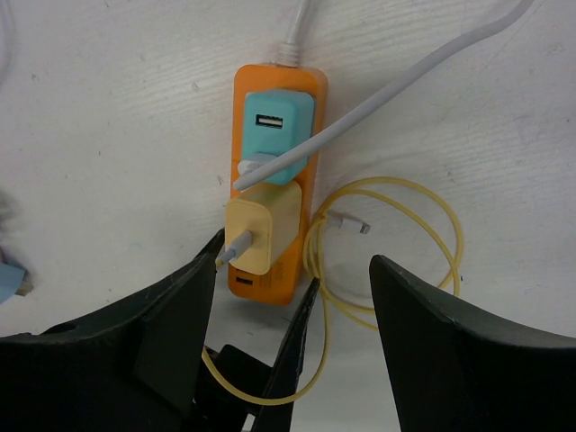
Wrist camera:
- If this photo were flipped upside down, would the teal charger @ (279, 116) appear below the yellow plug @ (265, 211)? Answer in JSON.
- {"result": "yes"}
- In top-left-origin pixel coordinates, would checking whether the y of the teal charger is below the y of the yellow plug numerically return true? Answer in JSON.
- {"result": "yes"}
